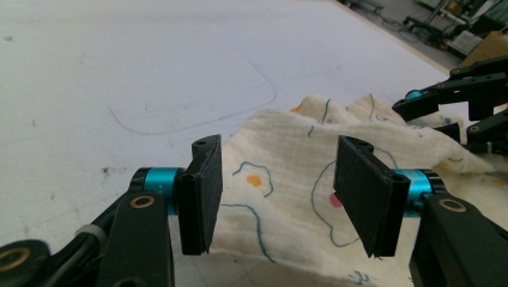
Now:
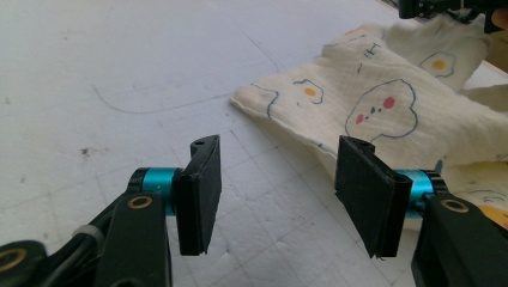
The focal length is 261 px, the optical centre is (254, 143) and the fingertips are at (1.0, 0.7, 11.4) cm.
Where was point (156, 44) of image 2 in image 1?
[164, 68]
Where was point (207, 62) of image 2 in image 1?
[212, 85]
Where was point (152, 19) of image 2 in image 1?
[160, 43]
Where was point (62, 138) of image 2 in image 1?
[85, 157]
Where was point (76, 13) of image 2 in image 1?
[90, 38]
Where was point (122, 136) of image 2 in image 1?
[138, 156]
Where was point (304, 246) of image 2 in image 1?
[302, 250]
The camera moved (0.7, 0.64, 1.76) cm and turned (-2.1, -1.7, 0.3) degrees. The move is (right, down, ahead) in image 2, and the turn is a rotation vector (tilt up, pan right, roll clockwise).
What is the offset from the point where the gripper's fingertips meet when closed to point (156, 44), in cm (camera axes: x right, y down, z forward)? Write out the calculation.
In image 1: (164, 68)
Lens distortion: small
Corrected for the turn = (164, 68) rotated by (2.1, 1.7, -0.3) degrees = (171, 59)
Parallax in x = 171 - 156 = 15 px
Pixels from centre = 171 - 254 = -83 px
Depth = (focal length * move right - pixels from centre * move ahead) / parallax = (261 * 0.7 - (-83) * 1.76) / 15 = (182.7 - (-146.08)) / 15 = 328.78 / 15 = 21.9 cm
Right of the camera = (x - centre x) * depth / focal length = (156 - 254) * 21.9 / 261 = -8.2 cm
Down from the camera = (y - centre y) * depth / focal length = (44 - 143) * 21.9 / 261 = -8.3 cm
From the fingertips = (right, down, depth) - fingertips = (-8.2, -8.3, 21.9) - (1.0, 0.7, 11.4) = (-9.2, -9.0, 10.5) cm
Between the fingers? no
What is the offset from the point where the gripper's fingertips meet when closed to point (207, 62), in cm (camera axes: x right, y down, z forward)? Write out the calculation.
In image 1: (212, 85)
Lens distortion: small
Corrected for the turn = (212, 85) rotated by (2.1, 1.7, -0.3) degrees = (219, 75)
Parallax in y = 75 - 62 = 13 px
Pixels from centre = 75 - 143 = -68 px
Depth = (focal length * move down - pixels from centre * move ahead) / parallax = (261 * 0.64 - (-68) * 1.76) / 13 = (167.04 - (-119.68)) / 13 = 286.72 / 13 = 22.1 cm
Right of the camera = (x - centre x) * depth / focal length = (207 - 254) * 22.1 / 261 = -4.0 cm
Down from the camera = (y - centre y) * depth / focal length = (62 - 143) * 22.1 / 261 = -6.9 cm
From the fingertips = (right, down, depth) - fingertips = (-4.0, -6.9, 22.1) - (1.0, 0.7, 11.4) = (-5.0, -7.6, 10.7) cm
Between the fingers? no
